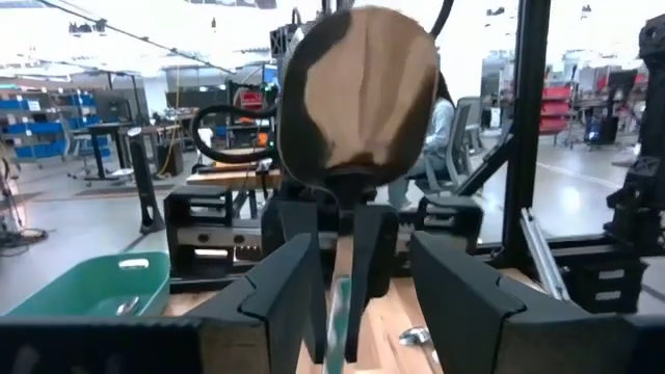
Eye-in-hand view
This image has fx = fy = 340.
1. What distance separates point (294, 225) from the camera (inches)?
6.8 in
2. Point (395, 345) closer than 9.2 in to the lens?
No
3. Compute the depth of point (21, 96) in camera coordinates. [inches]
176.3 in
4. What's the distance from my viewpoint to point (183, 74) (inches)?
182.0 in
5. Which of the two, point (523, 215) or point (230, 247), is further from the camera?
Point (523, 215)
6. distance from camera to point (246, 168) (inches)?
64.0 in
